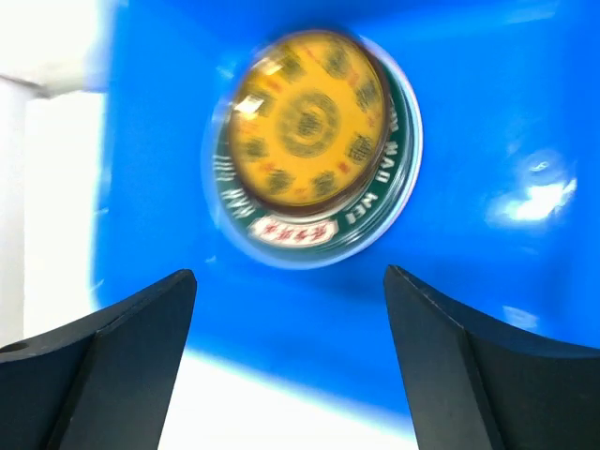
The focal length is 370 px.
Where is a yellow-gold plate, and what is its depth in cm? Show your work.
Pixel: (305, 117)
Endpoints: (287, 214), (331, 31)
Size in the image = sqrt((331 - 287)^2 + (214 - 31)^2) = 188 px
Real size ≈ 15.5 cm
Distance = focal length * real size / size in the image = 370 * 15.5 / 188 = 30.5 cm
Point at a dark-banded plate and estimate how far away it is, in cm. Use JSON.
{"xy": [398, 187], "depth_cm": 28.8}
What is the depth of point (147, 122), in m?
0.34
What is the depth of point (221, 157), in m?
0.35
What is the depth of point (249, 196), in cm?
33.5
